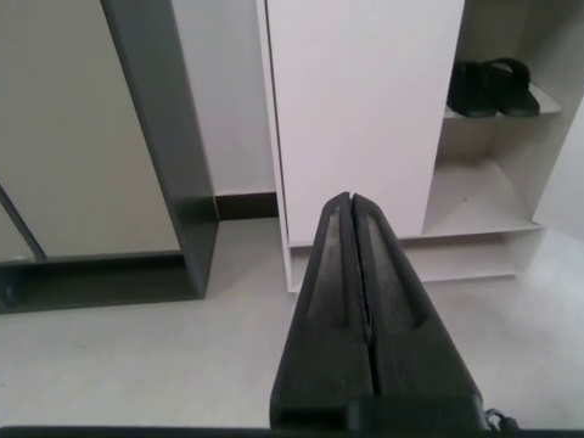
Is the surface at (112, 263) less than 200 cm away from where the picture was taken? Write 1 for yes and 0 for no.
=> 1
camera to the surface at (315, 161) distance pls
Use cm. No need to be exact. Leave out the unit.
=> 57
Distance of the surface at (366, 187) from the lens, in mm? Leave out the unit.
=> 592
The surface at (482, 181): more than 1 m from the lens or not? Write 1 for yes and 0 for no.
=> 0
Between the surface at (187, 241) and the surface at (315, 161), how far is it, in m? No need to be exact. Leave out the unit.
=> 0.26
